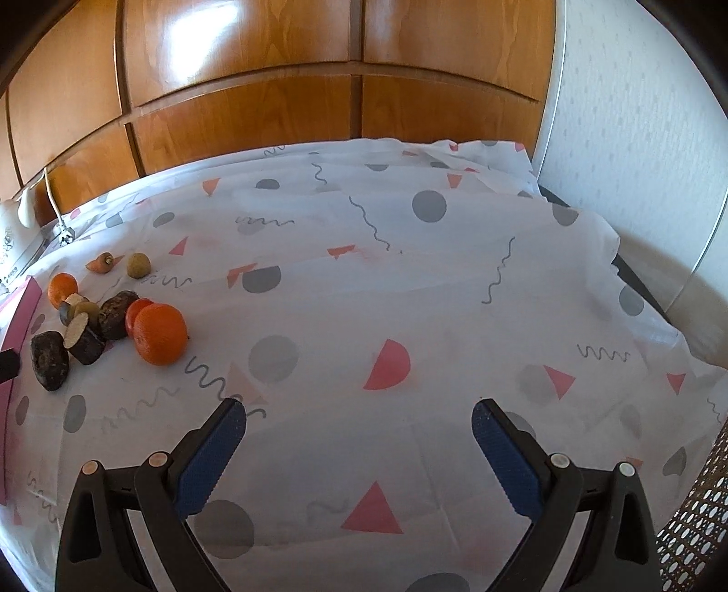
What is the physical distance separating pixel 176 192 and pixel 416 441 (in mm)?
368

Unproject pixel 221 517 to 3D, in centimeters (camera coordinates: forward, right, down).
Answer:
(9.4, -6.3, 9.2)

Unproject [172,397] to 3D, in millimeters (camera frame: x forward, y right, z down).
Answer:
(136, -111, 48)

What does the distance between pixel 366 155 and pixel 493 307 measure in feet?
1.044

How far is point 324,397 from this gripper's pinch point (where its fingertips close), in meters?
0.023

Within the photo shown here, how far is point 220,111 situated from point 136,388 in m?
0.410

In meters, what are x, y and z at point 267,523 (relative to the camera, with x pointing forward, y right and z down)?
(0.095, -0.040, 0.092)

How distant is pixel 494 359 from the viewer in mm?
158

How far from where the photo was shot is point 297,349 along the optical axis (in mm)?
162

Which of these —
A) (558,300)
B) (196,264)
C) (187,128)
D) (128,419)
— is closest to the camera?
(128,419)

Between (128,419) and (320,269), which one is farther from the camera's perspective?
(320,269)

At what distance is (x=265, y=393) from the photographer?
14.3 cm

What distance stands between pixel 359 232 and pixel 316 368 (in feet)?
0.470

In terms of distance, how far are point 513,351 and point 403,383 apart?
79 mm

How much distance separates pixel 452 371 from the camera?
0.153m

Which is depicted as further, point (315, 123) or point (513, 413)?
point (315, 123)

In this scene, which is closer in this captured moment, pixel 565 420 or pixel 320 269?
pixel 565 420

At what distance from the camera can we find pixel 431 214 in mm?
231

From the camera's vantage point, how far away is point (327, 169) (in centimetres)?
29.7

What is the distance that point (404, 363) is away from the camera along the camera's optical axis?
15.6 cm

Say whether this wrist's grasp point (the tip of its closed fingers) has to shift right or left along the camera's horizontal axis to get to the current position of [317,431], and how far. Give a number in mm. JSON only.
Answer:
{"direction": "left", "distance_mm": 21}

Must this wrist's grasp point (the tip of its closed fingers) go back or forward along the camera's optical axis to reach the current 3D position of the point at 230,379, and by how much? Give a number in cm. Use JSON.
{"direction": "forward", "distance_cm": 1.9}

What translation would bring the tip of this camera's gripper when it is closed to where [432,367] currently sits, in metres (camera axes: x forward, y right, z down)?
(0.026, 0.041, -0.008)

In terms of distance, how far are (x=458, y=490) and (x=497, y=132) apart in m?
0.567

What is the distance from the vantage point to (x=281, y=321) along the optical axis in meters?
0.176

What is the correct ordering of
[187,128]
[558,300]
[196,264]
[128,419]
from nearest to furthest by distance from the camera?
[128,419] → [558,300] → [196,264] → [187,128]

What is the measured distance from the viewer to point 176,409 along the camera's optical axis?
0.431ft
